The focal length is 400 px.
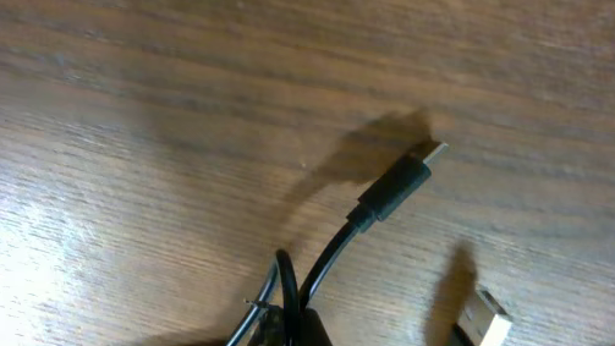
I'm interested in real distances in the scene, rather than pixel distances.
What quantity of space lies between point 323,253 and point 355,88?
1.56 inches

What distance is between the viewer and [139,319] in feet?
0.38

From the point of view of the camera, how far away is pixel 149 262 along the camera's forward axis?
0.11 metres

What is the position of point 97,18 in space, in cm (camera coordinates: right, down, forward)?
(-4.9, -3.6, 9.2)

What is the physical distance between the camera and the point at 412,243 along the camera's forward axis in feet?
0.34

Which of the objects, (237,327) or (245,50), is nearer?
(245,50)

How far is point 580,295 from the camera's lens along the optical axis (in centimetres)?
10.5

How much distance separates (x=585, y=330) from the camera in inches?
4.25

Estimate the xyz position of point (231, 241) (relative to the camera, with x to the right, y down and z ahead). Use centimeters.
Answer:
(-2.0, 1.8, 10.6)

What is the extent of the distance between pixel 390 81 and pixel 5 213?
0.358ft

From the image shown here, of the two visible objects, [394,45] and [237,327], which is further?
[237,327]

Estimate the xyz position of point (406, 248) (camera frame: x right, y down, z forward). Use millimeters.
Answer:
(26, 20, 104)

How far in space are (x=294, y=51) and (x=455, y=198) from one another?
0.05 m

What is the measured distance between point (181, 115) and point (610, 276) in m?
0.12

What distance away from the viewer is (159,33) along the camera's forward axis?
0.09 metres

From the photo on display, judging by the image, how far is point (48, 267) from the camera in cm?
11.1

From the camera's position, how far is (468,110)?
9.4cm

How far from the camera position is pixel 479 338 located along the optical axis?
0.324 feet

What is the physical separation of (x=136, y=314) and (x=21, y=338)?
0.04 meters

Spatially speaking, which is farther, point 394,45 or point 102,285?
point 102,285

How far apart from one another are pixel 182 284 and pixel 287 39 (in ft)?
0.23
